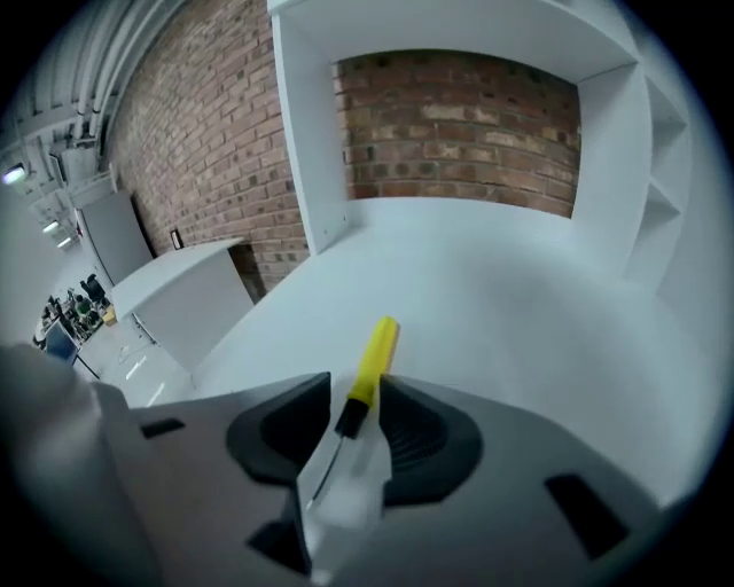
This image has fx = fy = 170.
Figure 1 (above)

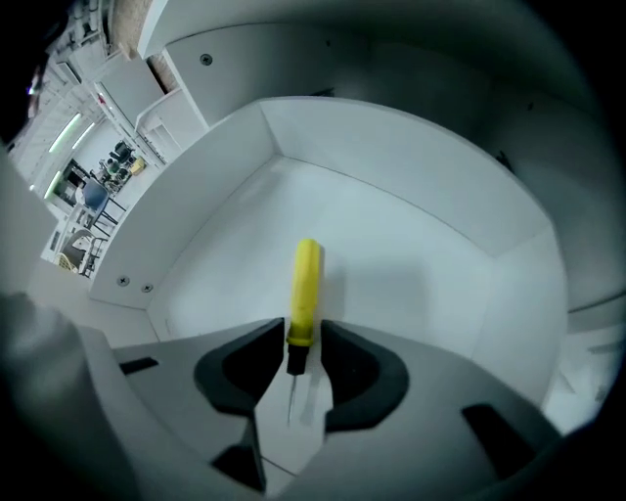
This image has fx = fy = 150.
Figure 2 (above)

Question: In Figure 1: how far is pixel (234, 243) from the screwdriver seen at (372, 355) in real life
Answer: About 85.3 cm.

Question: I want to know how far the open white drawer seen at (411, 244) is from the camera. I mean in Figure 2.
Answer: About 10.5 cm.

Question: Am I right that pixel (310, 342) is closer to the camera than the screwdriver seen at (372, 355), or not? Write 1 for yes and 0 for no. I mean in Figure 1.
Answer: 0

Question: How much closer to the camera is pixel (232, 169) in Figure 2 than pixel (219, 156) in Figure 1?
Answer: 37.8 cm.

